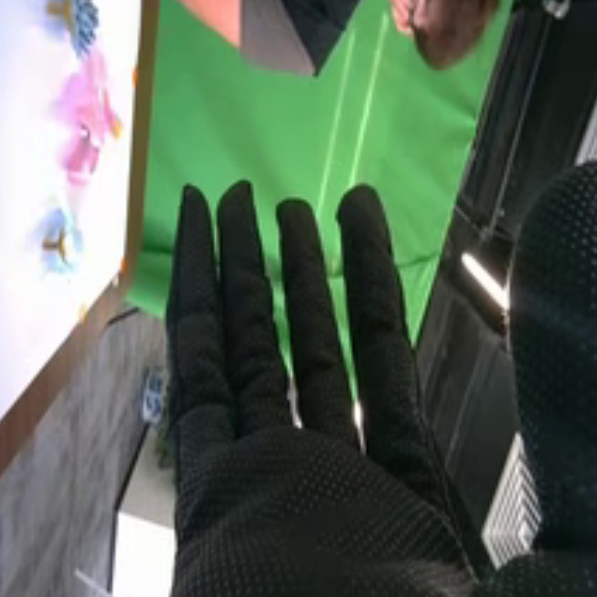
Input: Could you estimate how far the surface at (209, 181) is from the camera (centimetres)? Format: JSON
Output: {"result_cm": 136}
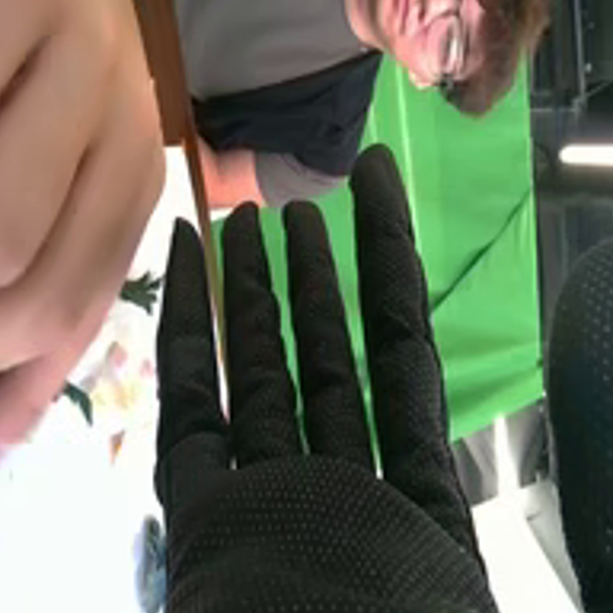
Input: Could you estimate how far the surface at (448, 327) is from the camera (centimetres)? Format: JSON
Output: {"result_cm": 138}
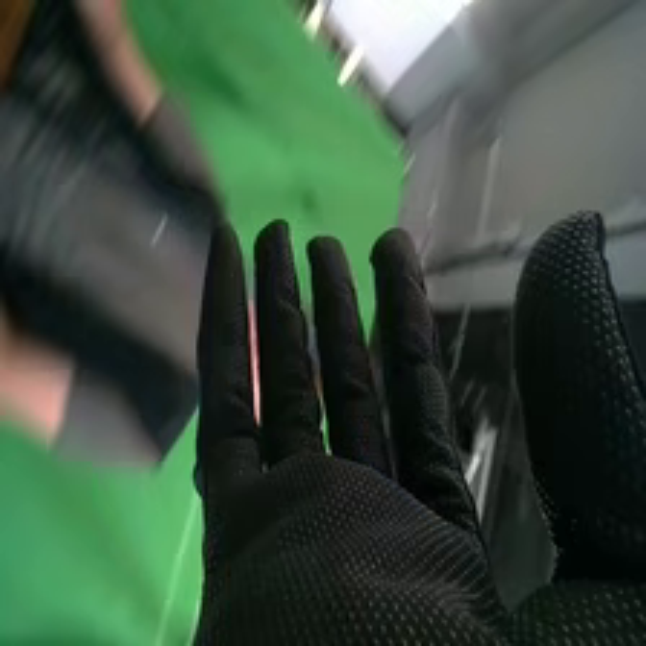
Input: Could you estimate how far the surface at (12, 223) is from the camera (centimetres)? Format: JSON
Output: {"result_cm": 58}
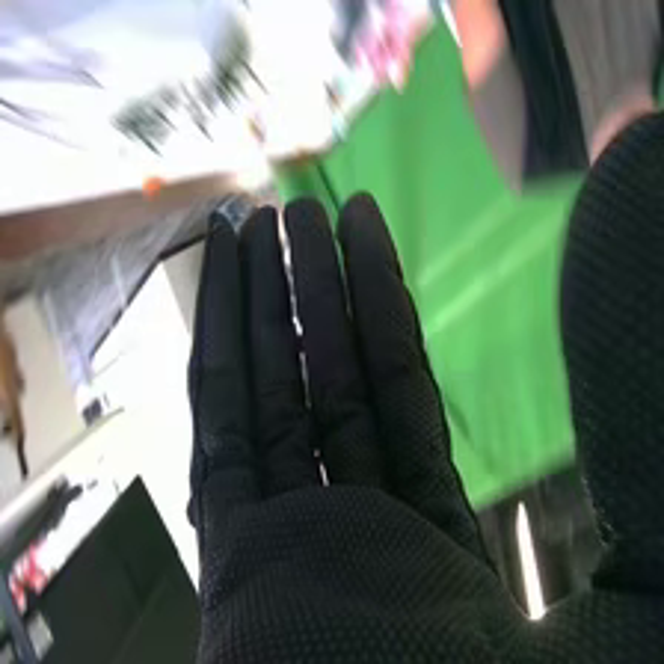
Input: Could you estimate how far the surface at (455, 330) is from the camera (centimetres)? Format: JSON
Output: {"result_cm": 136}
